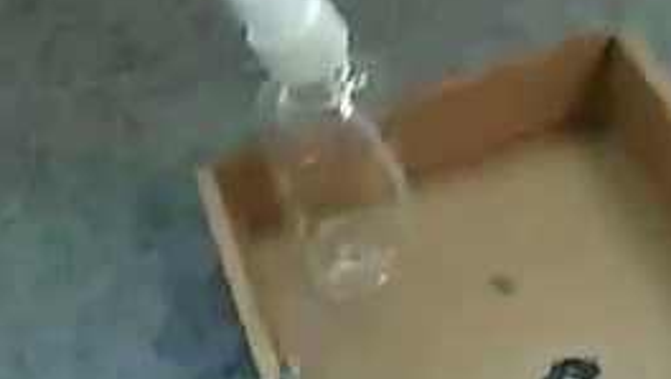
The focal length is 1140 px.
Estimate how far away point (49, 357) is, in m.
0.391
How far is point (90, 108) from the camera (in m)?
0.456
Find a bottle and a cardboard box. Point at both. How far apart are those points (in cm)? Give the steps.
Bottle: at (339, 179), depth ≈ 34.2 cm
Cardboard box: at (583, 217), depth ≈ 38.8 cm
Offset across the image ≈ 8.4 cm
Depth offset = 38.8 − 34.2 = 4.6 cm
Straight-line distance = √(offset across the image² + depth offset²) = √(8.4² + 4.6²) = 9.6 cm
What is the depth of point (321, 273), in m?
0.391
